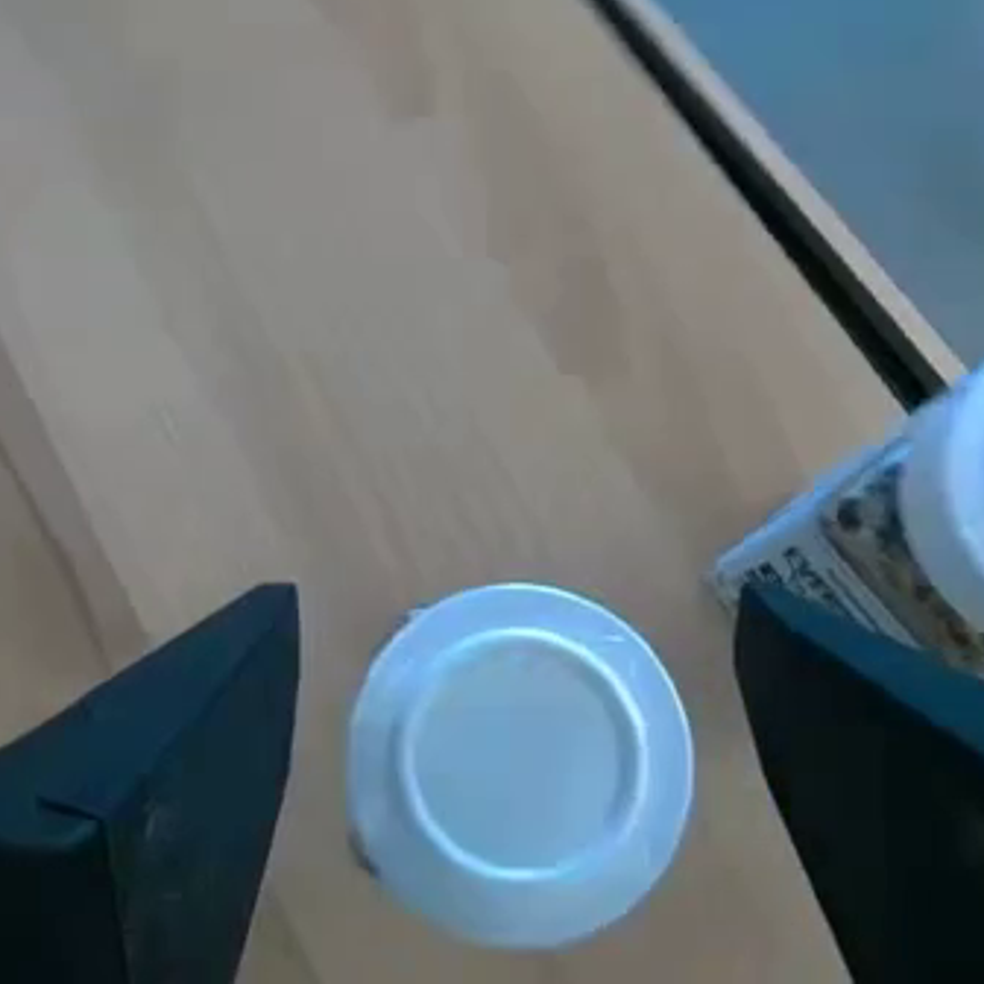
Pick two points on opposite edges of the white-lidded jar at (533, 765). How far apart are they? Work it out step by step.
True span ≈ 4.5 cm
Endpoints: (347, 765), (692, 765)
Span in pixels = 692 − 347 = 345 px
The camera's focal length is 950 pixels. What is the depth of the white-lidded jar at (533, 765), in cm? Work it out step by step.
Distance = focal length × true span / span in pixels = 950 × 4.5 / 345 = 12.4 cm
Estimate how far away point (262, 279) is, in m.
0.261
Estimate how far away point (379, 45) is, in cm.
28.3
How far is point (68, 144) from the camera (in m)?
0.275
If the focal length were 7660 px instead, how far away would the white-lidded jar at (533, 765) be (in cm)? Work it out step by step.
Distance = focal length × true span / span in pixels = 7660 × 4.5 / 345 = 99.9 cm
